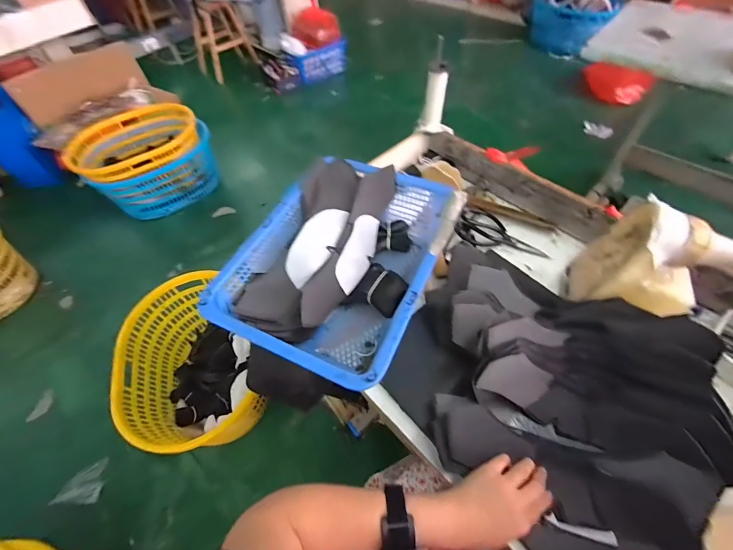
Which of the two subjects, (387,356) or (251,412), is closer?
(387,356)

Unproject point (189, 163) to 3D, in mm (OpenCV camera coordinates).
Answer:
(-963, -605, 1821)

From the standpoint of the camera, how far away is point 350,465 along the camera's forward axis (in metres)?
1.264

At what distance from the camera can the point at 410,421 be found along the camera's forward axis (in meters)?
0.518

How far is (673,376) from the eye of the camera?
40.7 cm

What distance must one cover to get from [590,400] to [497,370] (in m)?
0.149

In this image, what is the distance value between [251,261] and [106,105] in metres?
2.132

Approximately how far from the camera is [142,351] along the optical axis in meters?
1.219

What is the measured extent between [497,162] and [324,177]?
15.30 inches

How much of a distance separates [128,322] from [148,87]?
1797 mm

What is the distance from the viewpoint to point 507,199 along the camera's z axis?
0.775 meters

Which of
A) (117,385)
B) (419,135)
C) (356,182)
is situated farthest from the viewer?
(117,385)

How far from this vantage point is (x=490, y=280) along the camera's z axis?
0.528m

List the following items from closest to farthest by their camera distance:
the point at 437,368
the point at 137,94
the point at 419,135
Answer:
1. the point at 437,368
2. the point at 419,135
3. the point at 137,94

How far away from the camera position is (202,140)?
1.846m

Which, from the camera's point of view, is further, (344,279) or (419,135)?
(419,135)

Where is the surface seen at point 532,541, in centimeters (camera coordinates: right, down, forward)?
(20.7, 33.2, 41.8)

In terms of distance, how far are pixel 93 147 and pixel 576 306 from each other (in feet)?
7.515

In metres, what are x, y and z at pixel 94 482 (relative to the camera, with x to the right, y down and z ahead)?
(-0.950, 0.726, 1.174)

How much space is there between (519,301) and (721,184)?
71.32 inches

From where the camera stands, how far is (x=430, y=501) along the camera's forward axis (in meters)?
0.371

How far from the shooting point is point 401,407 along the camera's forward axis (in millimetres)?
532

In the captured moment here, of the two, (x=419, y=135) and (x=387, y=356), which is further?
(x=419, y=135)
